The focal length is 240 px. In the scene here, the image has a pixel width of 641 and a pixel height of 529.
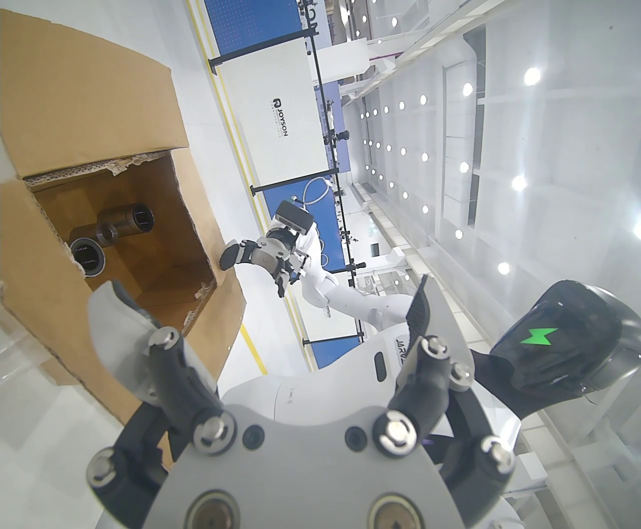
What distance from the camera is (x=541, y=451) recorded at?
3677 mm

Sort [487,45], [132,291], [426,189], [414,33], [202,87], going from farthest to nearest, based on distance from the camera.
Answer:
[426,189]
[414,33]
[487,45]
[202,87]
[132,291]

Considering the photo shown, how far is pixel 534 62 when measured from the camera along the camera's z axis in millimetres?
3591

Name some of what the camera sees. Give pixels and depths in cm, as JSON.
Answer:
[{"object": "larger cylinder", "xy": [86, 255], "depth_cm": 28.8}, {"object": "smaller cylinder", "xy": [128, 219], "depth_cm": 36.6}]

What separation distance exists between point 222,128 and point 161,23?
997 mm

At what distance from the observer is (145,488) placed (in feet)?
0.202

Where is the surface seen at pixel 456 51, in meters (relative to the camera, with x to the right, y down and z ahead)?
(3.265, -4.701, 4.810)

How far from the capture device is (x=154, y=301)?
1.372ft

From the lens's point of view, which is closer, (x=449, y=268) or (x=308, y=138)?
(x=308, y=138)

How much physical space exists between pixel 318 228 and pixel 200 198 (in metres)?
3.019

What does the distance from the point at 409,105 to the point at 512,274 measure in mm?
5199

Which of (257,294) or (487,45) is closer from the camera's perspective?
(257,294)

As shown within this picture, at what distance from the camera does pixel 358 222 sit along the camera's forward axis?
751.9cm

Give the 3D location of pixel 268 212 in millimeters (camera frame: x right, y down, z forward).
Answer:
(-518, -779, 3300)

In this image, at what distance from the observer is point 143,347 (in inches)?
3.00

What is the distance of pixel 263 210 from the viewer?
3.276m

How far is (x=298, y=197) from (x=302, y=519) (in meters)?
3.285

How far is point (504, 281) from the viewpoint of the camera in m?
4.800
